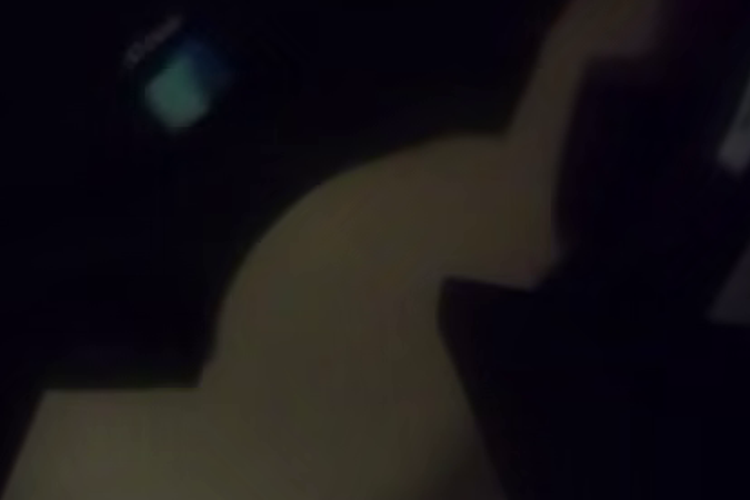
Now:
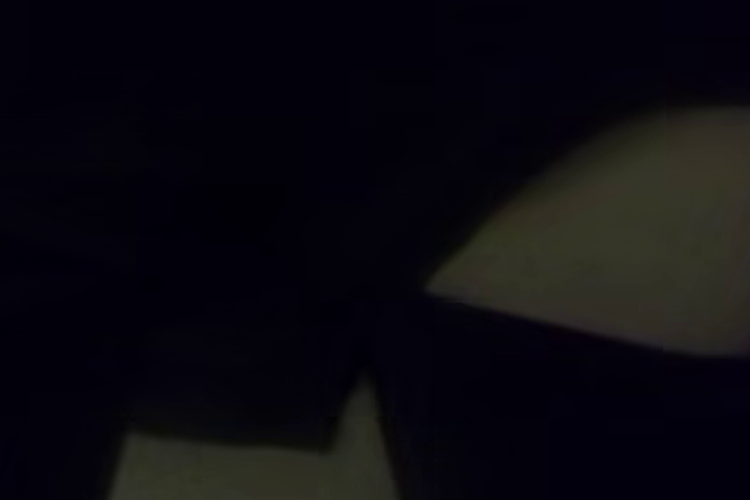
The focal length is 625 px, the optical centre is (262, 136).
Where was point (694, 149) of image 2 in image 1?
[382, 184]
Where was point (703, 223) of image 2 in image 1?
[411, 226]
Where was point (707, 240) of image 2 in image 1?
[419, 235]
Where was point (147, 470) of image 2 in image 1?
[139, 406]
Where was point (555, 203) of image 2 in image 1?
[286, 240]
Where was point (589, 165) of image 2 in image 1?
[301, 216]
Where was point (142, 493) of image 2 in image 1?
[141, 420]
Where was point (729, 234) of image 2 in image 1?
[441, 227]
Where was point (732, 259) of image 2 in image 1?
[454, 242]
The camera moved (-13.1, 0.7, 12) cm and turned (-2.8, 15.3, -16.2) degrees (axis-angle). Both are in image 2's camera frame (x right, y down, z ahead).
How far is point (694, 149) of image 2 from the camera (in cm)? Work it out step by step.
Match in image 1: (382, 184)
Lens distortion: too large to triangulate
Estimated depth ≈ 12.9 cm
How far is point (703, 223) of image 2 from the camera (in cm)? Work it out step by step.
Match in image 1: (411, 226)
Lens distortion: too large to triangulate
Estimated depth ≈ 13.1 cm
